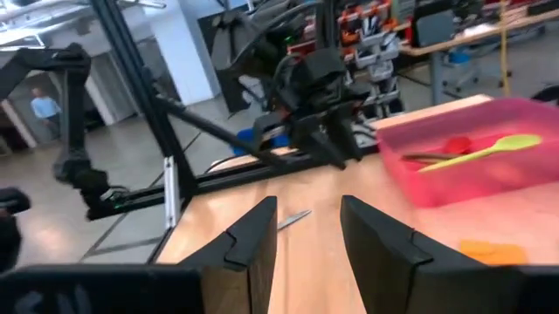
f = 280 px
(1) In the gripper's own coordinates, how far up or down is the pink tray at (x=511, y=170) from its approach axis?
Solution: down: 88 mm
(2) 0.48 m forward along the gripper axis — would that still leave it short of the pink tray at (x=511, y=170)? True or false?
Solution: false
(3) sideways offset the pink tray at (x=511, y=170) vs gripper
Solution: right: 290 mm
